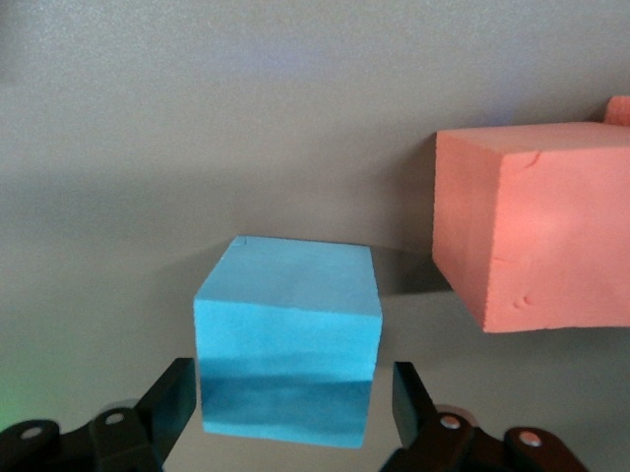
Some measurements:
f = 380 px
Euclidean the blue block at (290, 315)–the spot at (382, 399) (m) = 0.123
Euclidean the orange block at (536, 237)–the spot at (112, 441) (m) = 0.128
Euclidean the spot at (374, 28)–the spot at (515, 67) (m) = 0.056
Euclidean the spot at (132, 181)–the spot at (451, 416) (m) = 0.151
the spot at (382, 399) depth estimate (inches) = 8.4
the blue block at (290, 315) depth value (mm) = 120
